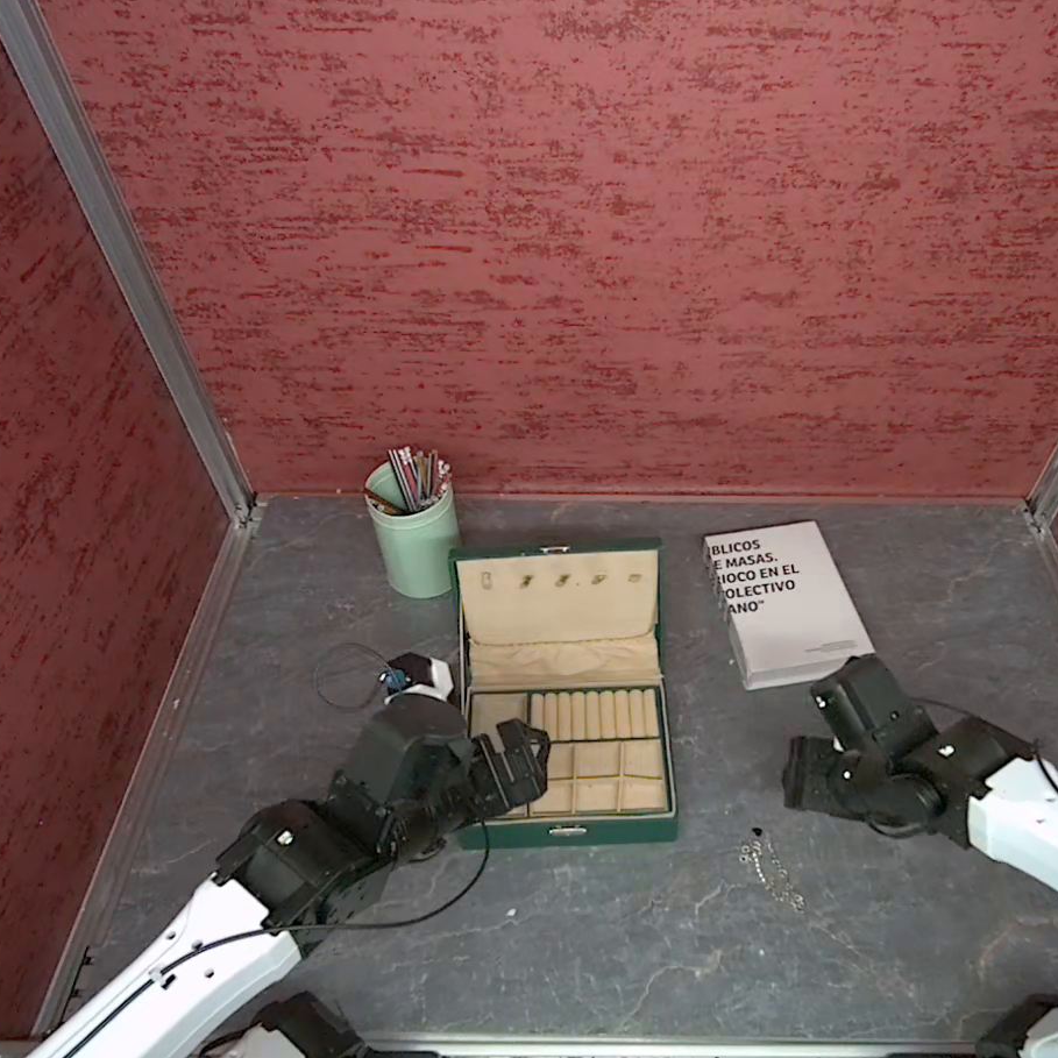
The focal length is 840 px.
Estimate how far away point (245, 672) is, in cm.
104.8
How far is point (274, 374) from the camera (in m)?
1.11
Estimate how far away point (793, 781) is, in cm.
77.3
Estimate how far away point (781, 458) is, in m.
1.22
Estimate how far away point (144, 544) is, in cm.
102.9
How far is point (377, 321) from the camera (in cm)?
103.8
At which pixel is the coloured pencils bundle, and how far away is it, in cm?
(420, 477), 106.1 cm
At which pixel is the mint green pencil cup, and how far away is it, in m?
(419, 547), 1.035 m
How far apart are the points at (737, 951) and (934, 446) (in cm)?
74.8
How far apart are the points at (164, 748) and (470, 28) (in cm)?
85.9
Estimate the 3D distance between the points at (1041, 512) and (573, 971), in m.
0.94
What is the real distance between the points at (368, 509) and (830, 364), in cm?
61.2
